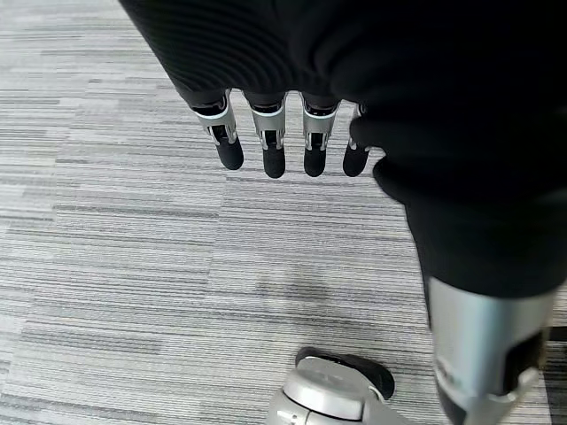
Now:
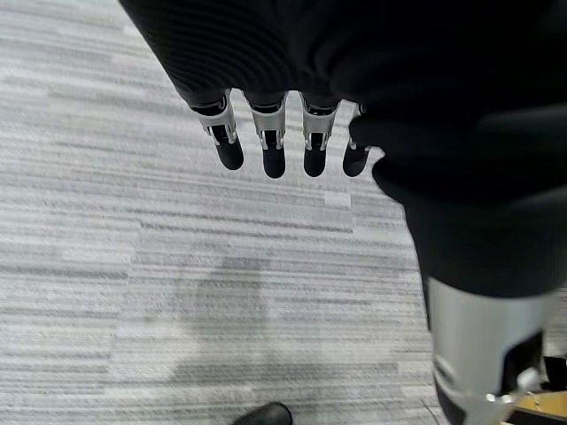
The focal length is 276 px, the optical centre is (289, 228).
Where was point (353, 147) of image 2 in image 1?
on the gripper
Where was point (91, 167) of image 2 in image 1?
[189, 137]
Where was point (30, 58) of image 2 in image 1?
[142, 61]
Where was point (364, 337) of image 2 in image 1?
hidden
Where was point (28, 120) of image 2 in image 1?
[145, 107]
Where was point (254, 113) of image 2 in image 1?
on the gripper
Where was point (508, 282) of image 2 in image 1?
on the gripper
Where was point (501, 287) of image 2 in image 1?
on the gripper
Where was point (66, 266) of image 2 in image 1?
[176, 208]
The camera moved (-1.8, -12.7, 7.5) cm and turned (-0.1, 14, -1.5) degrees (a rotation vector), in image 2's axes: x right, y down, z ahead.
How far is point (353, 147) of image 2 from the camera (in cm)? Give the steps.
Same point in image 1: it moves with the camera, so can't triangulate
Depth by eye ≈ 17.8 cm
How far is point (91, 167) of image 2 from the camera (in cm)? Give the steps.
Same point in image 1: (189, 137)
Lens distortion: small
Without the rotation = (189, 137) rotated by (0.1, -14, 1.5) degrees = (106, 121)
Parallax in y = 121 − 167 = -46 px
Pixels from centre = 121 − 228 = -107 px
Depth = (focal length × move down − pixels from centre × move ahead) ÷ parallax = (276 × (-12.7) − (-107) × 7.5) ÷ (-46) = (-3505.2 − (-802.5)) ÷ (-46) = -2702.7 ÷ (-46) = 58.8 cm
